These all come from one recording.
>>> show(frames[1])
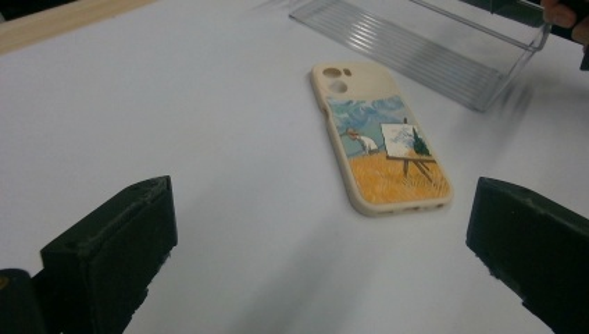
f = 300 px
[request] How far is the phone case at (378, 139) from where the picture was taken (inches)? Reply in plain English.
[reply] Close to 9.7 inches.
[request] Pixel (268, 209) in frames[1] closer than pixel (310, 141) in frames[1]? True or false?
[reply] true
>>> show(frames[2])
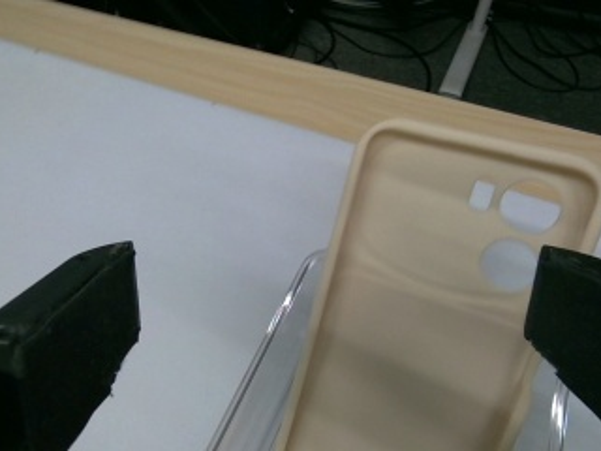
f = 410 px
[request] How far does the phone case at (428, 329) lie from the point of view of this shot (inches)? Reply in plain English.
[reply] That's 6.2 inches.
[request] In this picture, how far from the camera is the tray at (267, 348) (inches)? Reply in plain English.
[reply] That's 8.8 inches.
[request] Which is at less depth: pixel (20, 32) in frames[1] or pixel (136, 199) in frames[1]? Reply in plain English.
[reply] Pixel (136, 199) in frames[1] is in front.
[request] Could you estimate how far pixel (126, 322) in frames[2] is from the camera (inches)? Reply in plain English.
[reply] It's about 3.0 inches away.
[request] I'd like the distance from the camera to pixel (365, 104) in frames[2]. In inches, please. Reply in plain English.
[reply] Close to 13.0 inches.
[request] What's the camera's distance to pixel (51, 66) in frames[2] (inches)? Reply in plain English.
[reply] Depth: 14.7 inches.
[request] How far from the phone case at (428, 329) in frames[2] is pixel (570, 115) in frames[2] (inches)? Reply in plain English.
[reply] Best guess: 50.3 inches.
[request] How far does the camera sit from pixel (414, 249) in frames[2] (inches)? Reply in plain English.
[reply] Somewhere near 6.3 inches.
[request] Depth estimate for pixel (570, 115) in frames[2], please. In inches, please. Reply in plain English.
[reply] About 45.7 inches from the camera.
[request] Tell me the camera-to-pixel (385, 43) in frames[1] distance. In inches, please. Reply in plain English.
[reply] It's roughly 14.2 inches from the lens.
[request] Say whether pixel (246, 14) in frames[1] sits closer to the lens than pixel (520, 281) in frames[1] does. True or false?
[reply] false
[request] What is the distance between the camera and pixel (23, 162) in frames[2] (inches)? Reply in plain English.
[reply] 12.3 inches, roughly.
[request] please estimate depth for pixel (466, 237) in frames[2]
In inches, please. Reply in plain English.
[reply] 6.1 inches.
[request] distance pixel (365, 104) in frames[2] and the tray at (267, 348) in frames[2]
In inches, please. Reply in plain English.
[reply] Somewhere around 8.2 inches.
